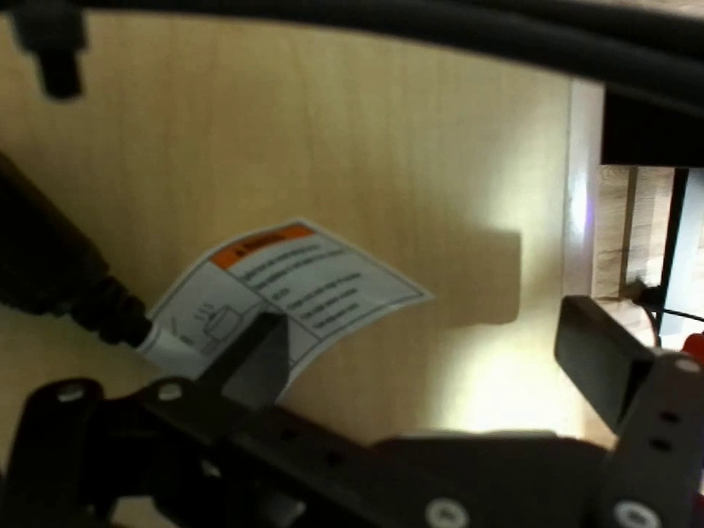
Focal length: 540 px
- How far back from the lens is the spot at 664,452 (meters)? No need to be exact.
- It's 0.09 meters away.
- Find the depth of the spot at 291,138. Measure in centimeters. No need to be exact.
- The depth is 14 centimeters.
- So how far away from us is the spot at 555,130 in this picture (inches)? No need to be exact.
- The spot at 555,130 sits about 7 inches away.
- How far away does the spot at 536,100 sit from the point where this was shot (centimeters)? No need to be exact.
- The depth is 17 centimeters.
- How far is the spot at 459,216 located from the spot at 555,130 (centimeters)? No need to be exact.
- I'd say 4 centimeters.
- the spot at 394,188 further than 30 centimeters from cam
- No.
